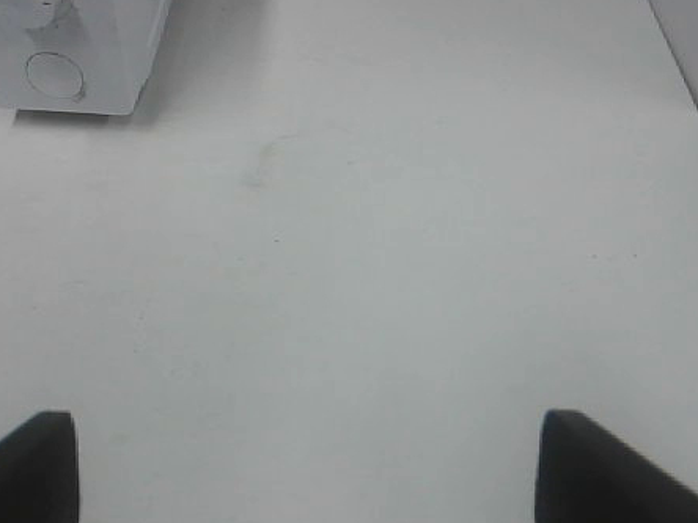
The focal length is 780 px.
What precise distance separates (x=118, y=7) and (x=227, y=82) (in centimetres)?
12.1

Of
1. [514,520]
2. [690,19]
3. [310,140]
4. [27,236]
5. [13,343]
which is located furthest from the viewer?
[690,19]

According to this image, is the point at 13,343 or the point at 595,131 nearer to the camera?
the point at 13,343

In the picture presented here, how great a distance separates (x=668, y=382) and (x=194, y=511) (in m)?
0.255

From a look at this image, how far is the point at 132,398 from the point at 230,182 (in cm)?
16.4

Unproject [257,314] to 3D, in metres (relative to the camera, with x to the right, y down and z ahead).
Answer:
(-0.052, 0.030, 0.437)

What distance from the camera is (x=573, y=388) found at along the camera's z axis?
42.0 centimetres

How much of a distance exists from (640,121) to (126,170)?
360 mm

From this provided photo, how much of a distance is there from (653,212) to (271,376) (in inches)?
10.65

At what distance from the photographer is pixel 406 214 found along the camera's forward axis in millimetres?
495

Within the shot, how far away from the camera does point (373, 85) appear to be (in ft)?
1.902

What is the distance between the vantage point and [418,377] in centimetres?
41.7

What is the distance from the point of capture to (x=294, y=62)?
0.592 meters

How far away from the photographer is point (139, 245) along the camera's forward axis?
1.524 feet

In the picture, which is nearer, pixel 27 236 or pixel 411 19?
pixel 27 236

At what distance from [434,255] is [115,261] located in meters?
0.190

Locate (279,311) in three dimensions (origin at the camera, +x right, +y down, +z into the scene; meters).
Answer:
(-0.039, 0.028, 0.439)

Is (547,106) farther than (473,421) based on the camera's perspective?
Yes

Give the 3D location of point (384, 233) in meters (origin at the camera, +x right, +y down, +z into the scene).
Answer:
(0.022, -0.017, 0.484)

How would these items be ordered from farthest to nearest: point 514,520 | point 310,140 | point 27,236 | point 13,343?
1. point 310,140
2. point 27,236
3. point 13,343
4. point 514,520

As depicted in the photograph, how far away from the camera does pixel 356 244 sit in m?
0.477

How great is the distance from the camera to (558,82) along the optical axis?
596 millimetres

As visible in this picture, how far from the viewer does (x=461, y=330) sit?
0.440 meters
